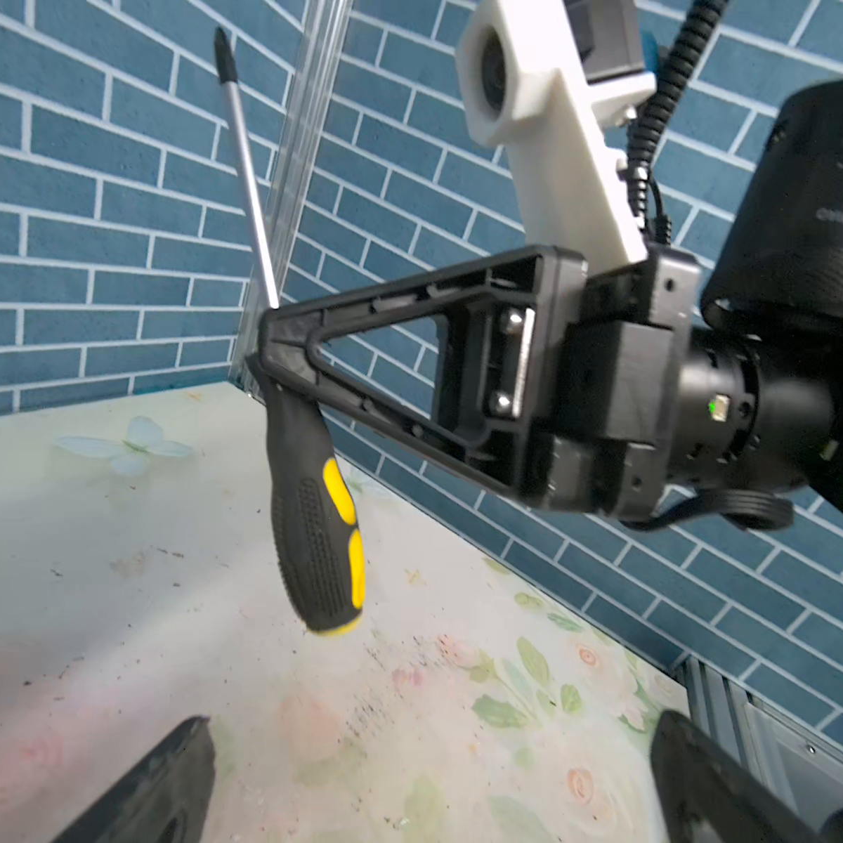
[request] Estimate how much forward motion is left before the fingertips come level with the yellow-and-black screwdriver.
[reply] To be level with the yellow-and-black screwdriver, the gripper must still advance 3.4 cm.
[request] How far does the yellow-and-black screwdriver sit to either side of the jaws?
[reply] Measured left/right from the fingertips, the yellow-and-black screwdriver sits 3.0 cm to the left.
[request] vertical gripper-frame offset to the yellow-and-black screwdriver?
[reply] In the gripper's frame, the yellow-and-black screwdriver sits relative to its pointing line, up or down, at 1.3 cm up.
